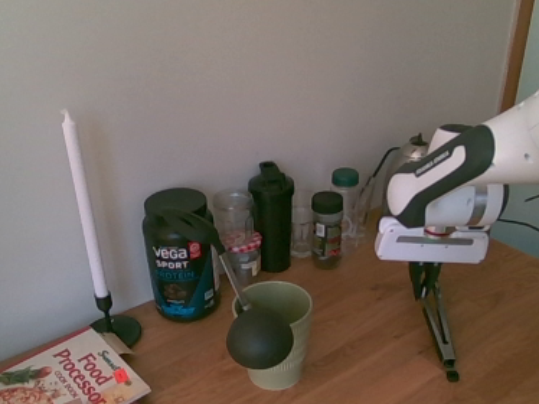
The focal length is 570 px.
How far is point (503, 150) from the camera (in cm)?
65.1
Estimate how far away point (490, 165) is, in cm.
66.6
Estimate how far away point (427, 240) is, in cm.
100.3
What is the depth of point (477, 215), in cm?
83.7
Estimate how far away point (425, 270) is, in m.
1.044
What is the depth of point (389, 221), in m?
0.995
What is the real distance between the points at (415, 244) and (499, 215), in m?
0.188
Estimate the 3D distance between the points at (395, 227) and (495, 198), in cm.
19.6
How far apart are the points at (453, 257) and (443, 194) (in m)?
0.297
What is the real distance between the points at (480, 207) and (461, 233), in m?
0.156
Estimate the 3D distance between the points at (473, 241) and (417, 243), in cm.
10.0
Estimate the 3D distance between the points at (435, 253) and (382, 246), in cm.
9.8
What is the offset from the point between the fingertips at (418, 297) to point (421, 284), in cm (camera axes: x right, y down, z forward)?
-0.2, -2.7, -3.0
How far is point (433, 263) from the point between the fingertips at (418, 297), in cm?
9.0
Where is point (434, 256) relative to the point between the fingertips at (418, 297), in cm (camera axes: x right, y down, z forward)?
1.0, -8.2, -7.4
